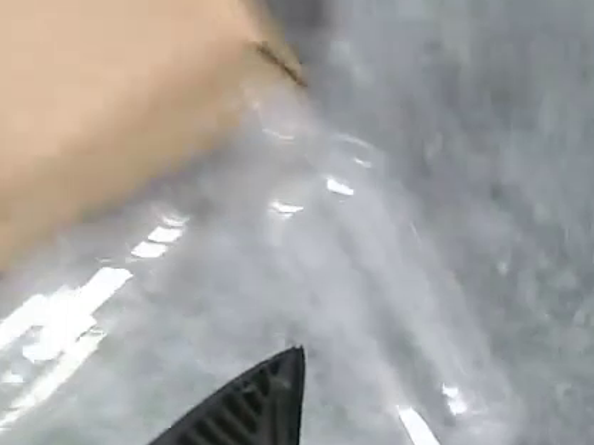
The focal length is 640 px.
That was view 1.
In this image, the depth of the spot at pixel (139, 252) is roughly 21.3 centimeters.
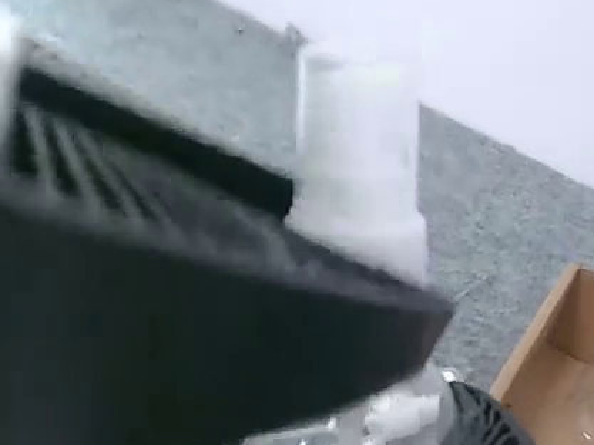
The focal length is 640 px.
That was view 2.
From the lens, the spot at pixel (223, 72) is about 48.8 centimeters away.
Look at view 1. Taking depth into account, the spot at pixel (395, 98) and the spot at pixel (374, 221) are 3.7 centimeters apart.
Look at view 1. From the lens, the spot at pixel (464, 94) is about 18.9 centimeters away.
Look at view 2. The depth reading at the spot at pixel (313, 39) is 54.2 centimeters.
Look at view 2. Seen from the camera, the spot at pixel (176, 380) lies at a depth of 5.7 centimeters.
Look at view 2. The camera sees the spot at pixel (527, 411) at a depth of 26.7 centimeters.
